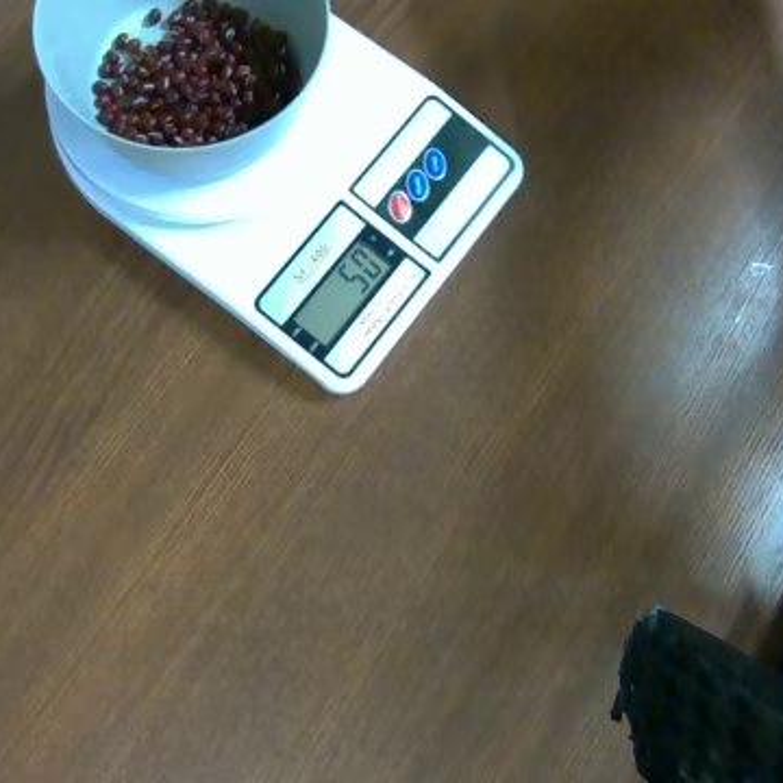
Taken left-right from the claw, the scale near (x=320, y=240) is located 0.7 centimeters right.
In the photo, the round white bowl near (x=59, y=44) is found to the left of the gripper.
The round white bowl near (x=59, y=44) lies at roughly 29.4 centimeters from the camera.
Depth-wise, along the approach, the scale near (x=320, y=240) lies in front of the fingers by 26.0 centimeters.
